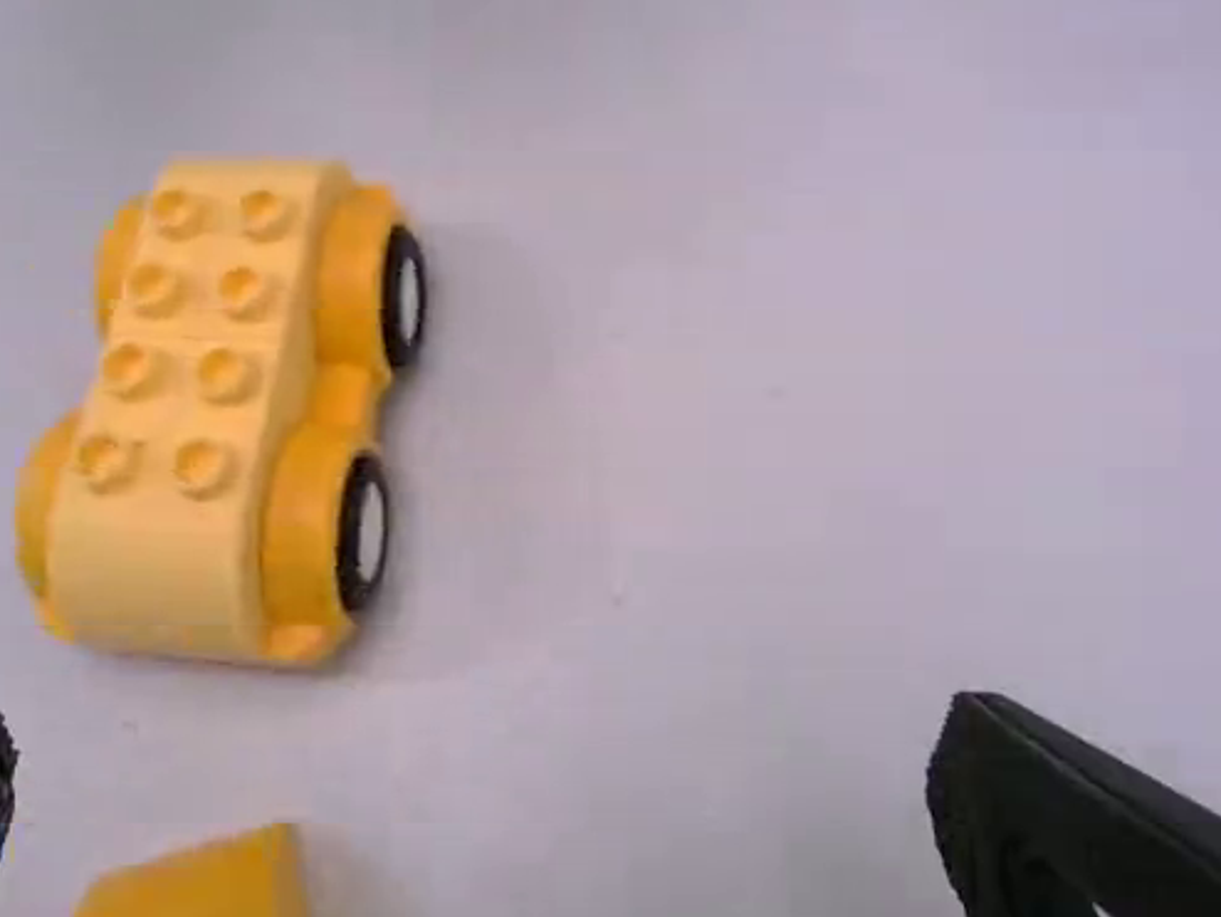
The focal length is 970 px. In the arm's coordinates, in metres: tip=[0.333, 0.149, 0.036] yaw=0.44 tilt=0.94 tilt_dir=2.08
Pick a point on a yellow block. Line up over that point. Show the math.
Yellow block: pixel (213, 913)
Going straight down, the gripper lands at: (523, 817)
Gap right in the image ≈ -0.045 m
Gap up in the image ≈ -0.014 m
Image right, in the arm's axes = (cos(yaw), sin(yaw)) = (cos(0.44), sin(0.44)) = (0.905, 0.426)
Image up, in the arm's axes = (-sin(yaw), cos(yaw)) = (-0.426, 0.905)
Move = gap right · image right + gap up · image up = -0.045 · (0.905, 0.426) + (-0.014) · (-0.426, 0.905) = (-0.035, -0.032) m
Goal = tip + move = (0.333, 0.149) + (-0.035, -0.032) = (0.298, 0.117) m
Length of the move = √((-0.035)² + (-0.032)²) = 0.047 m
Lined up before the move (within 0.02 m)? 0.047 ≥ 0.02, so no
